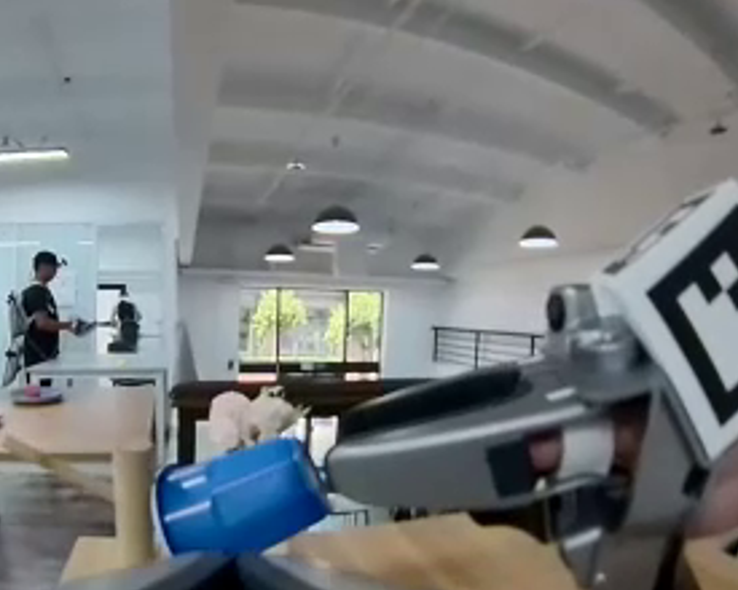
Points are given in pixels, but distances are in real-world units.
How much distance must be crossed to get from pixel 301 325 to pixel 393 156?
2.861 metres

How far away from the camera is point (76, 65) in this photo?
3077 mm

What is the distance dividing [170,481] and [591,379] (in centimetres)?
19.8

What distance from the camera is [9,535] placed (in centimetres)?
122.5

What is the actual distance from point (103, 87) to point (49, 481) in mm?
3949

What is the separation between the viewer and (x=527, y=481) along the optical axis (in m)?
0.140

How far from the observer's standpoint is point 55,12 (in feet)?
7.750

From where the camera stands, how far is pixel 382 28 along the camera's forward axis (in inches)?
128.68

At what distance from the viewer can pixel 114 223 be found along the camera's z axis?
439.0 cm

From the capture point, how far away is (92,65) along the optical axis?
10.324 feet

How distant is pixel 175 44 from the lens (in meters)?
1.267

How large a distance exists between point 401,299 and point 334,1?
189.55 inches

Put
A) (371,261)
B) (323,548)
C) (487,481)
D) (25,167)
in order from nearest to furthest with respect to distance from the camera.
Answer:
(487,481) → (323,548) → (25,167) → (371,261)

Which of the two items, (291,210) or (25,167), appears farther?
(291,210)

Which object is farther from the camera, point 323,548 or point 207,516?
point 323,548

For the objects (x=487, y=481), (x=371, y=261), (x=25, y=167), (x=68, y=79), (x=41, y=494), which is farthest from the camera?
(x=371, y=261)

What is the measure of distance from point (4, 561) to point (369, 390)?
1809 mm

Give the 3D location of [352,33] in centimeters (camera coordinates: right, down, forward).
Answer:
(-1.5, -236.7, 352.1)

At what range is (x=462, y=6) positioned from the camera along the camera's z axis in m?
3.387

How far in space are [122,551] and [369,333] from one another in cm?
669.3

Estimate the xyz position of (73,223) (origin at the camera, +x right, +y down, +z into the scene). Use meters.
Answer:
(-3.534, -1.016, 4.117)

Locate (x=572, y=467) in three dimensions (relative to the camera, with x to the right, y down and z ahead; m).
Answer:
(0.076, 0.058, 0.140)

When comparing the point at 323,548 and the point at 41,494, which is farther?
the point at 41,494
